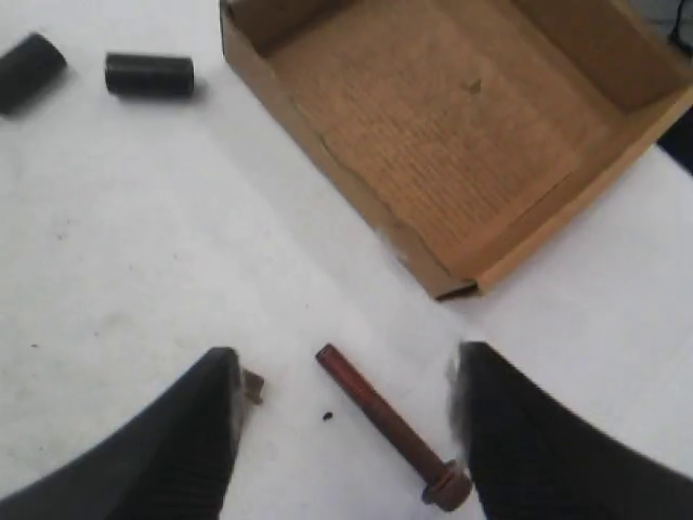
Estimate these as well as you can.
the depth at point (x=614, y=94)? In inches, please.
10.7 in
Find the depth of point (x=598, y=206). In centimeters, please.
25.5 cm
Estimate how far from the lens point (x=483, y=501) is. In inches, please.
3.4 in
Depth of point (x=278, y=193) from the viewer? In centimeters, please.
22.9 cm
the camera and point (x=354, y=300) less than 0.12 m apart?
No
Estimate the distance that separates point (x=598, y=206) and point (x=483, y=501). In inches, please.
8.0 in
